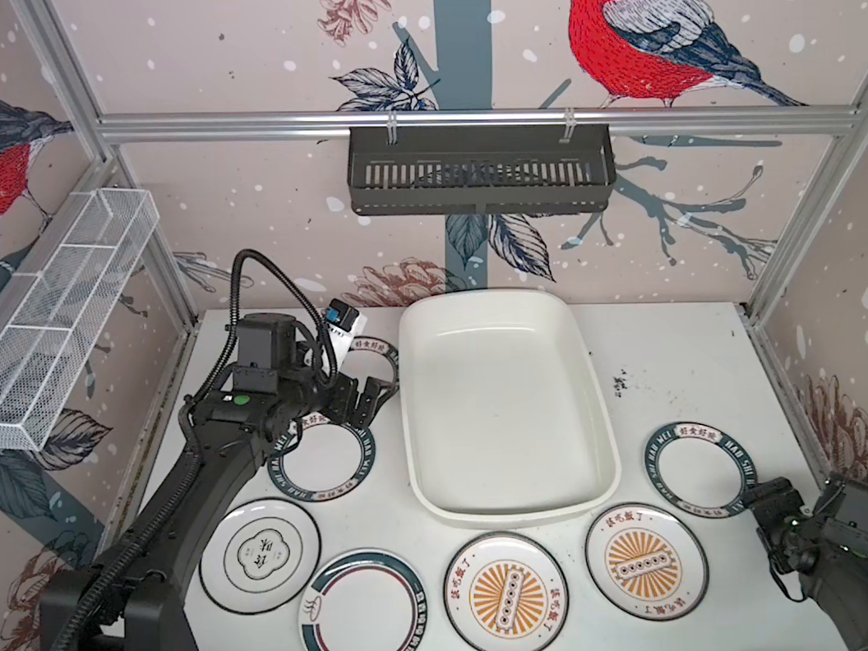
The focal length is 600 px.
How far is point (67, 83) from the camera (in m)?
0.878
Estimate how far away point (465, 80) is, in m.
0.929
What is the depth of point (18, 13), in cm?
80.3
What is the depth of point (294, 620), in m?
0.833
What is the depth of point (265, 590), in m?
0.867
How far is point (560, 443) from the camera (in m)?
1.023
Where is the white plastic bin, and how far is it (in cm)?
(506, 417), 105.9 cm
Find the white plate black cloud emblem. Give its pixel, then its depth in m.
(259, 556), 0.905 m
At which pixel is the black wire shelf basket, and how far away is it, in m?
(394, 170), 0.956 m
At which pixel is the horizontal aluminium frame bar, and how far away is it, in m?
(801, 120), 0.949 m
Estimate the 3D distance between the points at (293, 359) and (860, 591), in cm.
61.3
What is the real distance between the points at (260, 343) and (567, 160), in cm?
59.1
